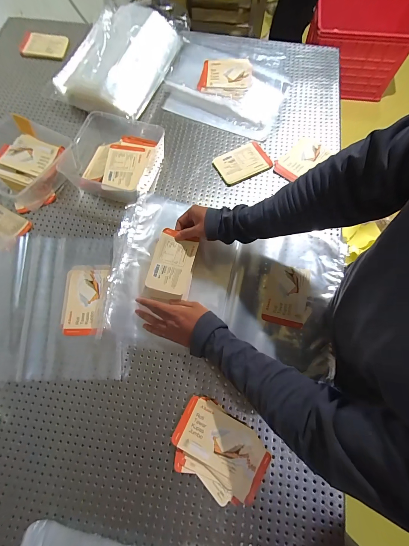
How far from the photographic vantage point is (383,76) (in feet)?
5.68

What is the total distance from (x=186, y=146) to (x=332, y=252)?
45.7cm

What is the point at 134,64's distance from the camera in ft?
2.32

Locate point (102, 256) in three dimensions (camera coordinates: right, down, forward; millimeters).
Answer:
(-227, -33, 541)

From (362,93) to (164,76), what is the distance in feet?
6.12

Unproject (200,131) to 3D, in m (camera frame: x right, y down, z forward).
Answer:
(-0.010, -0.378, 0.678)

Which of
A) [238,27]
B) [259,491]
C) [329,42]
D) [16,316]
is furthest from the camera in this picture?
[238,27]

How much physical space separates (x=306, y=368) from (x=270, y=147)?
0.54m

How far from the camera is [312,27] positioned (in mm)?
1429

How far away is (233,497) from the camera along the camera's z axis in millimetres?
379

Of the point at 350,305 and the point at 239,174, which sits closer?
the point at 350,305

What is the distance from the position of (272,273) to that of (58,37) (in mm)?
936

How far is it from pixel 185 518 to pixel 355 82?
96.26 inches

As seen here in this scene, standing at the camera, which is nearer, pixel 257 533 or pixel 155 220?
pixel 257 533

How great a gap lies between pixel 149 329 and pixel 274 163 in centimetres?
50.3

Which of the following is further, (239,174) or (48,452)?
(239,174)

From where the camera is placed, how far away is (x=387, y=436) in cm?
21.2

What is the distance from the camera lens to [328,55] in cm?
76.0

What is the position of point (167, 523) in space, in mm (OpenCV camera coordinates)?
(-62, 418, 375)

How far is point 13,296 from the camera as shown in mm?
519

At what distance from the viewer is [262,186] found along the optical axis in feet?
2.00

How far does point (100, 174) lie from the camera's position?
1.918ft

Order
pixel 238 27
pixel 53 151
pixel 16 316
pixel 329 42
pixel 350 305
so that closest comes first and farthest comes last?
pixel 350 305
pixel 16 316
pixel 53 151
pixel 329 42
pixel 238 27
